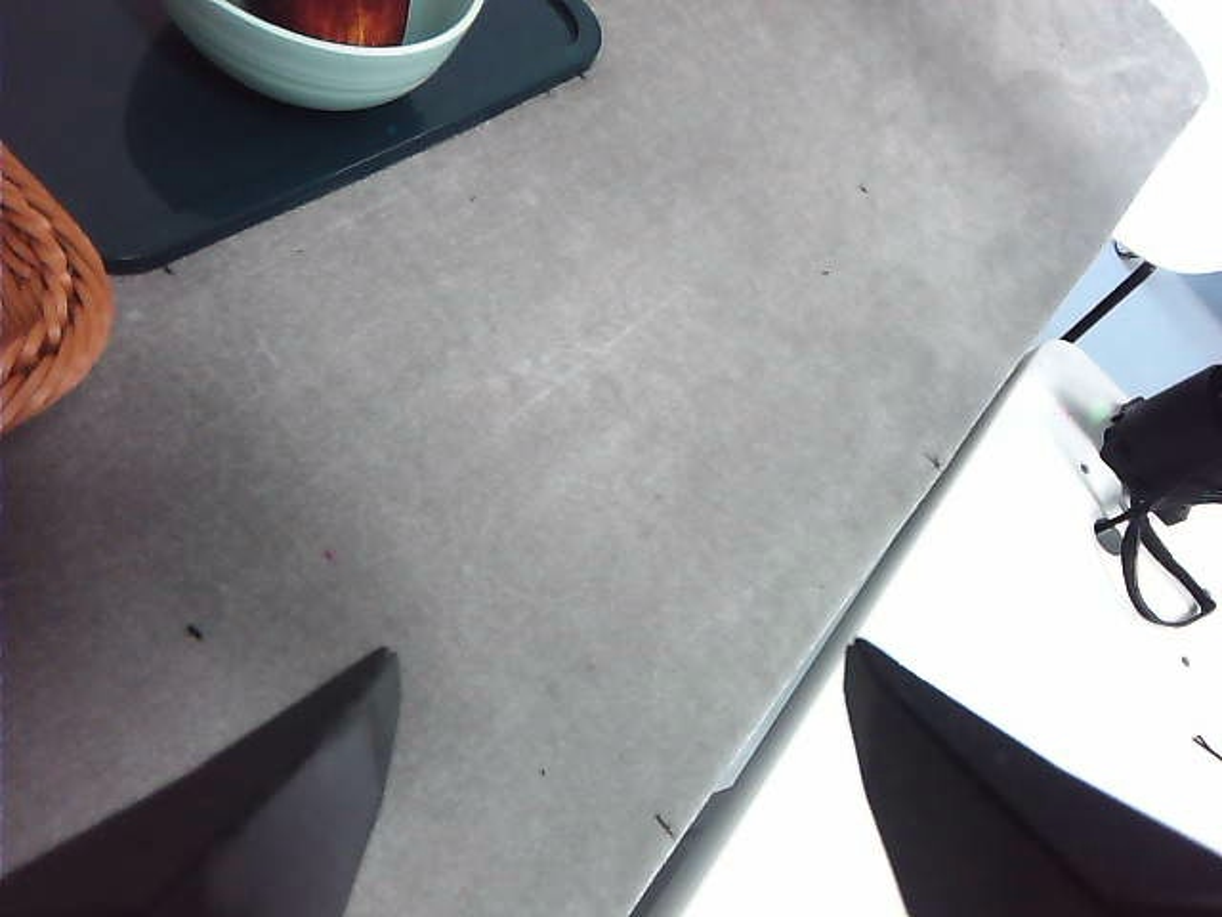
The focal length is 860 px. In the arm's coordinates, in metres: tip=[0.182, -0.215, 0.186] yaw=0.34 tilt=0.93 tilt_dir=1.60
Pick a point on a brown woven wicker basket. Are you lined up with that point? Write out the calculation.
Brown woven wicker basket: pixel (39, 289)
Where the gripper would land if lowered vertically: (417, 816)
Gap right in the image ≈ -0.116 m
Gap up in the image ≈ 0.106 m
Image right, in the arm's axes = (cos(yaw), sin(yaw)) = (cos(0.34), sin(0.34)) = (0.943, 0.333)
Image up, in the arm's axes = (-sin(yaw), cos(yaw)) = (-0.333, 0.943)
Move = gap right × image right + gap up × image up = -0.116 × (0.943, 0.333) + 0.106 × (-0.333, 0.943) = (-0.145, 0.061) m
Goal = tip + move = (0.182, -0.215) + (-0.145, 0.061) = (0.037, -0.154) m
Length of the move = √((-0.145)² + 0.061²) = 0.157 m
Lined up (within 0.02 m)? 0.157 ≥ 0.02, so no
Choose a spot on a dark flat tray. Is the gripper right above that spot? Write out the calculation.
Dark flat tray: pixel (518, 54)
Where the gripper would land if lowered vertically: (417, 816)
Gap right in the image ≈ 0.005 m
Gap up in the image ≈ 0.317 m
Image right, in the arm's axes = (cos(yaw), sin(yaw)) = (cos(0.34), sin(0.34)) = (0.943, 0.333)
Image up, in the arm's axes = (-sin(yaw), cos(yaw)) = (-0.333, 0.943)
Move = gap right × image right + gap up × image up = 0.005 × (0.943, 0.333) + 0.317 × (-0.333, 0.943) = (-0.101, 0.301) m
Goal = tip + move = (0.182, -0.215) + (-0.101, 0.301) = (0.081, 0.086) m
Length of the move = √((-0.101)² + 0.301²) = 0.317 m
Lined up (within 0.02 m)? 0.317 ≥ 0.02, so no
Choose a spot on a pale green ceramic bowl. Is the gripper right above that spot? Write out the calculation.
Pale green ceramic bowl: pixel (316, 62)
Where the gripper would land if lowered vertically: (417, 816)
Gap right in the image ≈ -0.070 m
Gap up in the image ≈ 0.220 m
Image right, in the arm's axes = (cos(yaw), sin(yaw)) = (cos(0.34), sin(0.34)) = (0.943, 0.333)
Image up, in the arm's axes = (-sin(yaw), cos(yaw)) = (-0.333, 0.943)
Move = gap right × image right + gap up × image up = -0.070 × (0.943, 0.333) + 0.220 × (-0.333, 0.943) = (-0.139, 0.184) m
Goal = tip + move = (0.182, -0.215) + (-0.139, 0.184) = (0.043, -0.031) m
Length of the move = √((-0.139)² + 0.184²) = 0.231 m
Lined up (within 0.02 m)? 0.231 ≥ 0.02, so no
